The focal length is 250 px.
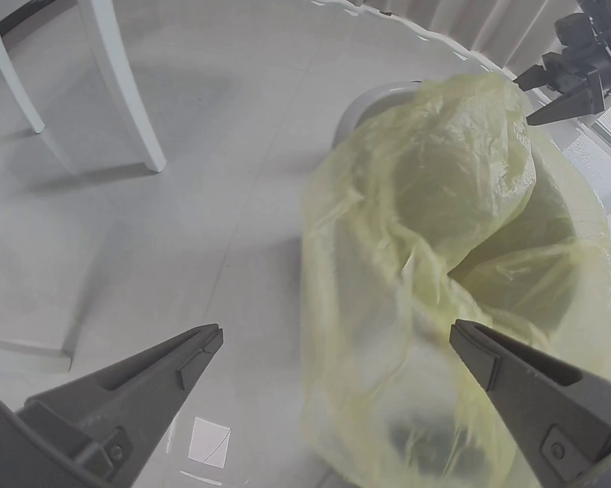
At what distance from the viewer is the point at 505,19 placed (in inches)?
24.48

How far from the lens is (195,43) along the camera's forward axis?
21.36 inches

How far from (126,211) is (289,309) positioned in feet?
0.958

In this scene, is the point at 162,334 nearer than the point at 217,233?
Yes

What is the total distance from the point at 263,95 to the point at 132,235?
15.14 inches

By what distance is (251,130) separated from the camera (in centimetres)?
44.3

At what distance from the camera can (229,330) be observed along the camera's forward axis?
0.318 meters

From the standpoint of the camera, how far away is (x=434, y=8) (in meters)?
0.704

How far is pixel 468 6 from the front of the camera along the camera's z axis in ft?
2.132

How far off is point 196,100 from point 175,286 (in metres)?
0.383

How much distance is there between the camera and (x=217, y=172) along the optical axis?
39.8 centimetres

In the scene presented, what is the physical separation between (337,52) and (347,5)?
54.8 centimetres

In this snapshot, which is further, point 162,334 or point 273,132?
point 273,132

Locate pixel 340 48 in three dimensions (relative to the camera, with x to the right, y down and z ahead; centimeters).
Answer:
(10.1, -60.3, 62.9)

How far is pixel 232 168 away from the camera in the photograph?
40.6 centimetres

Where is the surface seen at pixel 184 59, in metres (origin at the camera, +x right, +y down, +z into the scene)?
(-0.326, -0.460, 0.506)

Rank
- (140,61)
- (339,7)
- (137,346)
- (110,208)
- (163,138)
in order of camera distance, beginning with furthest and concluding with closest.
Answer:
(339,7) > (140,61) > (163,138) > (110,208) > (137,346)

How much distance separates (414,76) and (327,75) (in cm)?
32.3

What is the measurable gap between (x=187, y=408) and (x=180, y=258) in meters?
0.195

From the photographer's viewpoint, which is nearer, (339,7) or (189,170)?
(189,170)

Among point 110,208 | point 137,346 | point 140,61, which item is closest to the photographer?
point 137,346

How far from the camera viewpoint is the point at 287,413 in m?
0.290

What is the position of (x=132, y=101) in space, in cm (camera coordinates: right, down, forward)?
(-22.7, -17.2, 25.2)
